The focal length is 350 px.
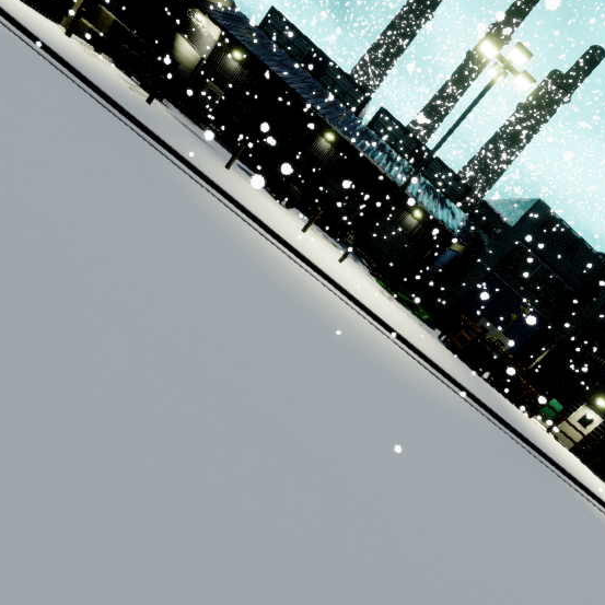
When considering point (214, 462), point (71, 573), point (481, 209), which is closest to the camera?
point (71, 573)

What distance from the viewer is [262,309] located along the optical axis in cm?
569

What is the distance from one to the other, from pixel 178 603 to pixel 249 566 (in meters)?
0.50

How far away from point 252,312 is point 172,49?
26294mm

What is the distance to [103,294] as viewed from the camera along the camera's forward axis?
336 cm

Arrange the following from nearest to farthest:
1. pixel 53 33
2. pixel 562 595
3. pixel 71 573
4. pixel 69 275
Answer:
pixel 71 573
pixel 69 275
pixel 562 595
pixel 53 33

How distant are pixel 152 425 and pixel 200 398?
22.5 inches

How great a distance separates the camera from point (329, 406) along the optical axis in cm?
459

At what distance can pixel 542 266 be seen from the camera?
21979 millimetres

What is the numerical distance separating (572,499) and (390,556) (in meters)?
10.6

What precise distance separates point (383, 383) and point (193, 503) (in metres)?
5.06

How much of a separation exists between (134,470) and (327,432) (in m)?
2.28

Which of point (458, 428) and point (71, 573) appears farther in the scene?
point (458, 428)

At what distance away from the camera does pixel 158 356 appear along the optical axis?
3.19 meters

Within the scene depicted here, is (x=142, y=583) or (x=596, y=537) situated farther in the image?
(x=596, y=537)

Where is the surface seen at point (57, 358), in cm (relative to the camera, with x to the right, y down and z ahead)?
(-167, 38, 250)

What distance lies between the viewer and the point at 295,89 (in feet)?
71.9

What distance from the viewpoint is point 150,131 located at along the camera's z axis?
9983 mm

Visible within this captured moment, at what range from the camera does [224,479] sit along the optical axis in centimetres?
261

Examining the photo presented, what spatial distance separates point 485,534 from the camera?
4.63 metres

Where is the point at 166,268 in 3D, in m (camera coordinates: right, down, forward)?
(-1.74, -0.45, 4.61)

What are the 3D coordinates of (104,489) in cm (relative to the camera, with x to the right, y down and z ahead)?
(-109, 103, 204)

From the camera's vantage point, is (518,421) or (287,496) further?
(518,421)
